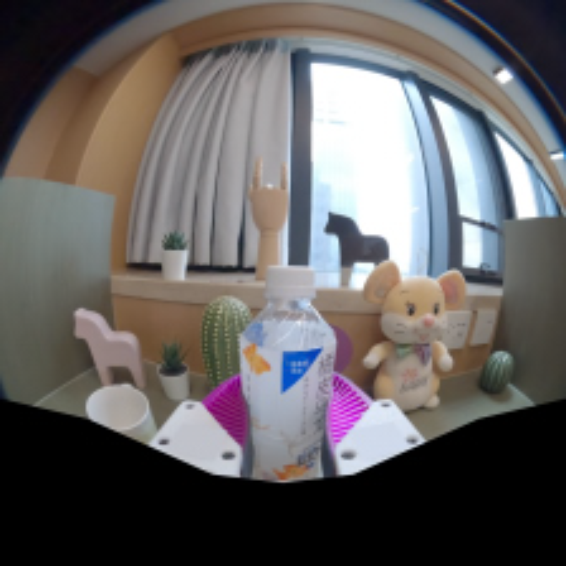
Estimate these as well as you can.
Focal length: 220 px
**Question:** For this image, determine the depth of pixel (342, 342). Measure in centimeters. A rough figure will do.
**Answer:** About 38 cm

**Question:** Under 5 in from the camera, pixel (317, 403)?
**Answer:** Yes

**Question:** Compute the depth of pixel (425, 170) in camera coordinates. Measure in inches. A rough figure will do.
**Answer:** About 36 in

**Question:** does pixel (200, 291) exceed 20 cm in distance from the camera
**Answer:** Yes

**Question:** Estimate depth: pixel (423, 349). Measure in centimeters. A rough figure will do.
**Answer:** About 28 cm

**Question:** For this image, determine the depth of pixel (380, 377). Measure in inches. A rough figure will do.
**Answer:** About 13 in

